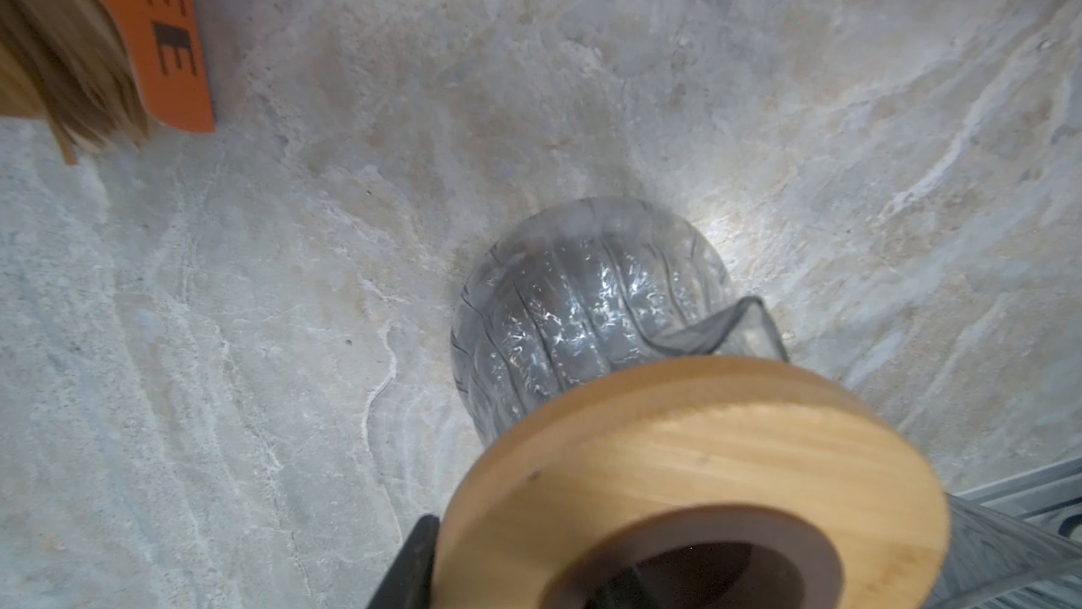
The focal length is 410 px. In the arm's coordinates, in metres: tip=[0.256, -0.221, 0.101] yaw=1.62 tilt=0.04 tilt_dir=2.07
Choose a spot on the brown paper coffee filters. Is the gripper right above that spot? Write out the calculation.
Brown paper coffee filters: pixel (35, 47)
Going straight down, the gripper lands at: (513, 538)
Offset right in the image ≈ -0.098 m
Offset up in the image ≈ 0.094 m
Image right, in the arm's axes = (cos(yaw), sin(yaw)) = (cos(1.62), sin(1.62)) = (-0.049, 0.999)
Image up, in the arm's axes = (-sin(yaw), cos(yaw)) = (-0.999, -0.049)
Move = offset right * image right + offset up * image up = -0.098 * (-0.049, 0.999) + 0.094 * (-0.999, -0.049) = (-0.089, -0.103) m
Goal = tip + move = (0.256, -0.221) + (-0.089, -0.103) = (0.167, -0.324) m
Distance to move = sqrt((-0.089)^2 + (-0.103)^2) = 0.136 m
Lined up (within 0.02 m)? 0.136 >= 0.02, so no
